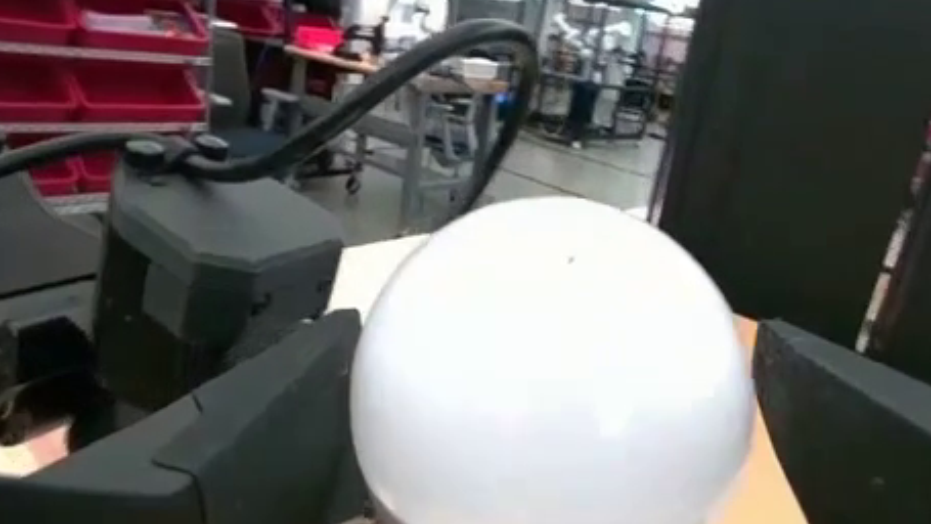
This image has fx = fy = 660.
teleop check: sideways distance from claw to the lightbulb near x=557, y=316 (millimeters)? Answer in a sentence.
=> The lateral offset of the lightbulb near x=557, y=316 from the gripper fingertips is 3 millimeters left.
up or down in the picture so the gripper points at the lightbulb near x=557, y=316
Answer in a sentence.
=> In this camera frame, the fingers aim at the lightbulb near x=557, y=316 once they move up.
